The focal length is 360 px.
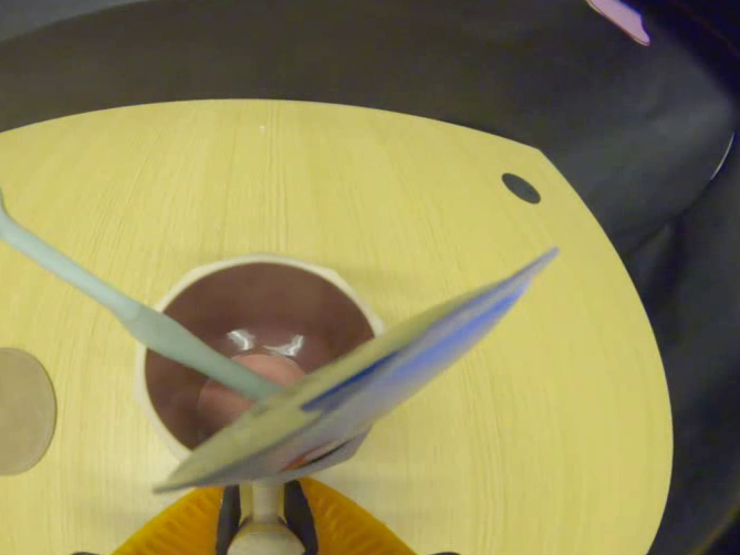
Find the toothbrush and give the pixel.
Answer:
(47, 252)

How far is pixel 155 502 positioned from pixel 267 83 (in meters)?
0.476

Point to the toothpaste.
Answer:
[367, 385]

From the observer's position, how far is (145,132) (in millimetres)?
295

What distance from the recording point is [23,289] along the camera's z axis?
16.0 cm

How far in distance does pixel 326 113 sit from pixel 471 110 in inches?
8.22

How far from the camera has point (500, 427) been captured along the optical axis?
0.209 metres

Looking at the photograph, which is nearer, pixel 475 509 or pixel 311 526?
pixel 311 526

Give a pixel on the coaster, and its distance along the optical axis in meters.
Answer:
[2,411], 0.109 meters

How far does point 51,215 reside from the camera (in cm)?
20.3

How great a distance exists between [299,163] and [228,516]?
307 mm

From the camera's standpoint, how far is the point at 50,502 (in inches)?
3.64

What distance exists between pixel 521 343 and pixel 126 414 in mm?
274

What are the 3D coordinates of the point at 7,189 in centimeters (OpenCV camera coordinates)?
(-34.6, -12.5, 20.5)

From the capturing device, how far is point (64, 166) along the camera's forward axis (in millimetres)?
240

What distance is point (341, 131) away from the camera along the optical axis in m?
0.365

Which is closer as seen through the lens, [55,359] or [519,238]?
[55,359]

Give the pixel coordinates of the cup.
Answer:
(179,302)

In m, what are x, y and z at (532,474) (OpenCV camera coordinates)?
(0.128, 0.146, 0.196)

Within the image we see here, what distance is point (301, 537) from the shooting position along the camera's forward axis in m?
0.079

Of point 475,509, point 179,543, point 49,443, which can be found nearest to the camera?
point 179,543
